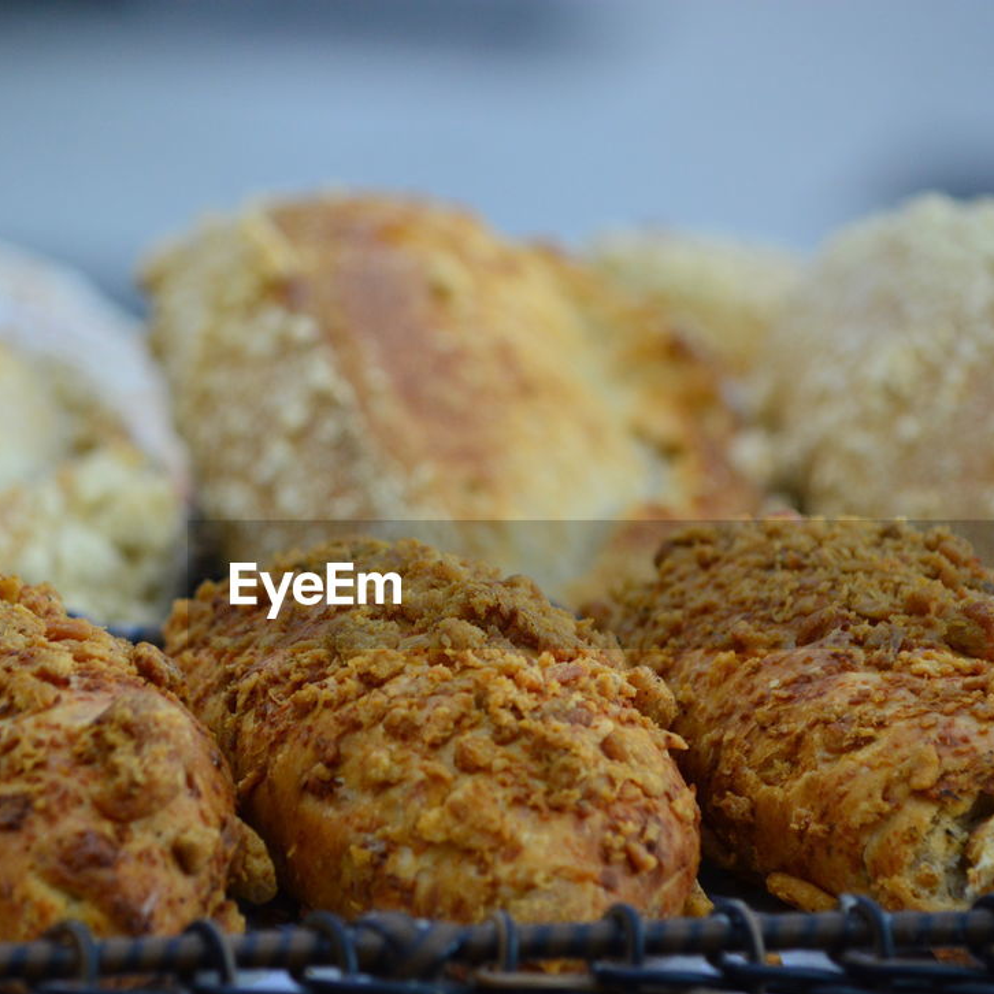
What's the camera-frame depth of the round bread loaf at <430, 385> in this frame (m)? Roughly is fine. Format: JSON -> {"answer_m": 0.57}
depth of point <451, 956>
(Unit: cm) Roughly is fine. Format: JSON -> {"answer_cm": 35}
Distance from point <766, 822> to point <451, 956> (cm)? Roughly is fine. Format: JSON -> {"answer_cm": 7}
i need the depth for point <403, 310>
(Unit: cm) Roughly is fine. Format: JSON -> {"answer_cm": 58}
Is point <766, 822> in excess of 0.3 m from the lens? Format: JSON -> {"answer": true}
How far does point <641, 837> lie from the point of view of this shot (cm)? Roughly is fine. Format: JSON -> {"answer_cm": 37}
